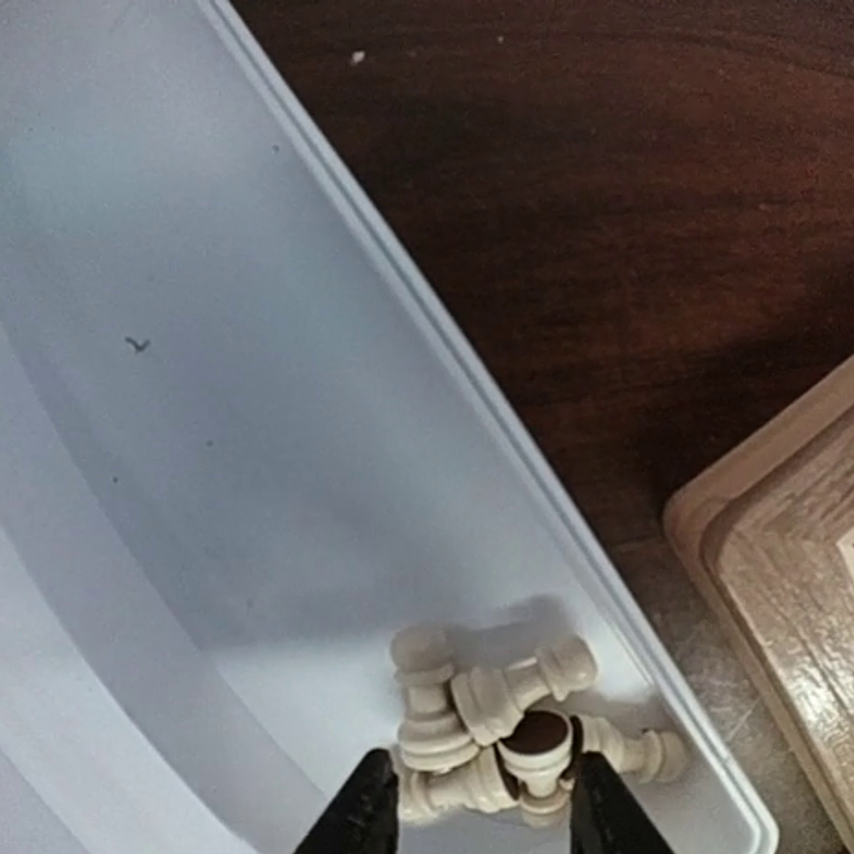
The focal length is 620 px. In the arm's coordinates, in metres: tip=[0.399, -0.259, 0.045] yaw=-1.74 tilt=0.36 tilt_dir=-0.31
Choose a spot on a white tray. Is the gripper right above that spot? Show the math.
White tray: pixel (155, 559)
Going straight down, the gripper lands at: (481, 728)
Gap right in the image: about -0.069 m
Gap up in the image: about 0.030 m
Image right, in the arm's axes = (cos(yaw), sin(yaw)) = (cos(-1.74), sin(-1.74)) = (-0.168, -0.986)
Image up, in the arm's axes = (-sin(yaw), cos(yaw)) = (0.986, -0.168)
Move = gap right * image right + gap up * image up = -0.069 * (-0.168, -0.986) + 0.030 * (0.986, -0.168) = (0.041, 0.063) m
Target = tip + move = (0.399, -0.259) + (0.041, 0.063) = (0.440, -0.196) m
Length of the move = sqrt(0.041^2 + 0.063^2) = 0.075 m
Lined up (within 0.02 m)? 0.075 >= 0.02, so no
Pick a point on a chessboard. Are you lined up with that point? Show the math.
Chessboard: pixel (790, 533)
Going straight down, the gripper lands at: (481, 728)
Gap right in the image: about 0.055 m
Gap up in the image: about 0.039 m
Image right, in the arm's axes = (cos(yaw), sin(yaw)) = (cos(-1.74), sin(-1.74)) = (-0.168, -0.986)
Image up, in the arm's axes = (-sin(yaw), cos(yaw)) = (0.986, -0.168)
Move = gap right * image right + gap up * image up = 0.055 * (-0.168, -0.986) + 0.039 * (0.986, -0.168) = (0.029, -0.061) m
Target = tip + move = (0.399, -0.259) + (0.029, -0.061) = (0.428, -0.320) m
Length of the move = sqrt(0.029^2 + (-0.061)^2) = 0.068 m
Lined up (within 0.02 m)? 0.068 >= 0.02, so no
